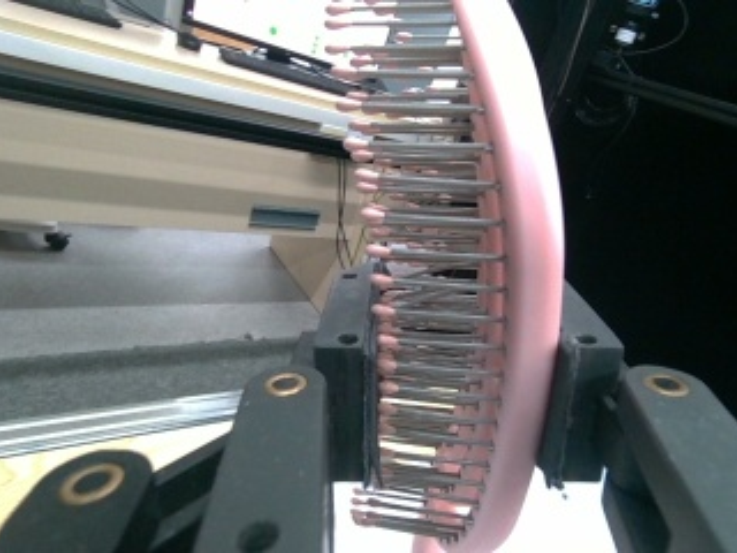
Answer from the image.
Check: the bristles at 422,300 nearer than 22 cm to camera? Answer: yep
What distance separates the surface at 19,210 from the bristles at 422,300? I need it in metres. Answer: 1.332
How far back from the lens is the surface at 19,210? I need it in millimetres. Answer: 1149
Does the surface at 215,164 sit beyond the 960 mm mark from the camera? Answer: yep
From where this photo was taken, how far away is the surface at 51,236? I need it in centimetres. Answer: 159.8
